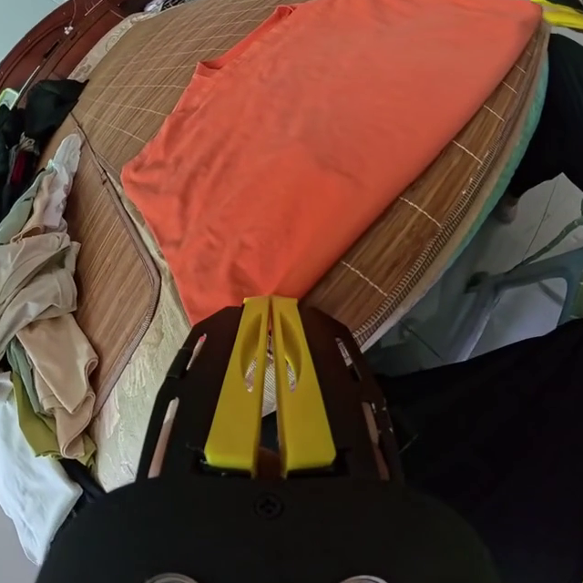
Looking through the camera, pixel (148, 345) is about 28.3 cm away.
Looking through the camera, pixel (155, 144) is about 39.3 cm away.
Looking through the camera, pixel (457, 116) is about 18.8 cm away.
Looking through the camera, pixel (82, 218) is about 48.5 cm away.
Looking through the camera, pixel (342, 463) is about 6.0 cm away.
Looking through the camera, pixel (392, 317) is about 20.2 cm away.
